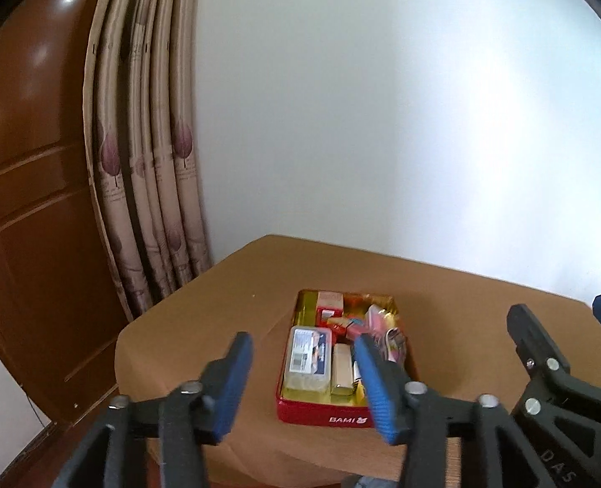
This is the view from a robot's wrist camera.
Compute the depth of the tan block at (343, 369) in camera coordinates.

33.5 cm

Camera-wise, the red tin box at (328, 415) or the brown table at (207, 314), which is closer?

The red tin box

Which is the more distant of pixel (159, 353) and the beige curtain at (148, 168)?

The beige curtain at (148, 168)

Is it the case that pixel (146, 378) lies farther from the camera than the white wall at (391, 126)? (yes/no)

No

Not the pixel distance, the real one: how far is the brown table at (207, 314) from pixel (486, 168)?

76.7 cm

